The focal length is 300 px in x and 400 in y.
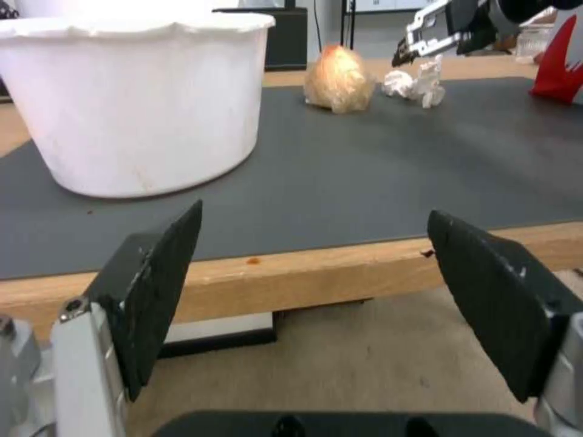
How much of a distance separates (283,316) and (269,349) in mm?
143

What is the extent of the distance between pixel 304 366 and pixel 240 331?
274 millimetres

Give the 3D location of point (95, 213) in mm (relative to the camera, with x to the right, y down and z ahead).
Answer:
(-139, -2, 211)

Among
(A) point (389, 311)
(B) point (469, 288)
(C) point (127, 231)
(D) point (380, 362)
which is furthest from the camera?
(A) point (389, 311)

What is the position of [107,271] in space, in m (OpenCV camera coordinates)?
(-0.052, 0.012, 0.085)

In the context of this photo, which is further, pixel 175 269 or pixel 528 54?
pixel 528 54

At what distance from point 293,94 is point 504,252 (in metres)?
0.413

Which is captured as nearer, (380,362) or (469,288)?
(469,288)

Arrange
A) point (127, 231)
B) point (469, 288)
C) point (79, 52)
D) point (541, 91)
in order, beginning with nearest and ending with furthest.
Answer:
point (469, 288), point (79, 52), point (127, 231), point (541, 91)

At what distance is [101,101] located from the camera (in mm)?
184

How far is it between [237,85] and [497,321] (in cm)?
19.6

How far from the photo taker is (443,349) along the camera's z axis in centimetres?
110.4

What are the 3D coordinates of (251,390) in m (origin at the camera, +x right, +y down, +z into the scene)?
(-0.130, 0.442, 1.003)

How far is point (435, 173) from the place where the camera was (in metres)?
0.255

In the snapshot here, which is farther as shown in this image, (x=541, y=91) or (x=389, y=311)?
(x=389, y=311)

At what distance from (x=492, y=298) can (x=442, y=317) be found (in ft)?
4.306

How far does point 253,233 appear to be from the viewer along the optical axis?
195 millimetres

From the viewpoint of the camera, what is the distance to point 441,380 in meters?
1.006

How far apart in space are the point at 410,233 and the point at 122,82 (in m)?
0.195

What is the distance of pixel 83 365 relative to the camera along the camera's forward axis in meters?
0.064

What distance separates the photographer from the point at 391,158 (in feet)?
0.917

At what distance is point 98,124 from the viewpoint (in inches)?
7.53

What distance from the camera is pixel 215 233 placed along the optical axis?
19.4 cm
